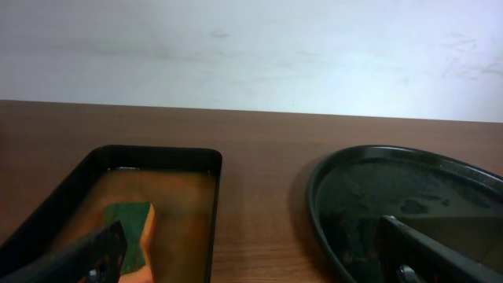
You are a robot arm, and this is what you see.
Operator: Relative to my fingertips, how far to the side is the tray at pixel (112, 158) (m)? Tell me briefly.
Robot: My estimate is 0.206 m to the left.
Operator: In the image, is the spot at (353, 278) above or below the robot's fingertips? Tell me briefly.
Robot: The spot at (353, 278) appears below the robot's fingertips in the image.
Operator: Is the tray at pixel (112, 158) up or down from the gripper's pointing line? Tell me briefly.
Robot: Shift down.
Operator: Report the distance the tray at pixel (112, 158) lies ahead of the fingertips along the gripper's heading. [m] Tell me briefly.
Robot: About 0.256 m.
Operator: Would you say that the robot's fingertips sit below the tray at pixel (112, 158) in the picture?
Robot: Yes.
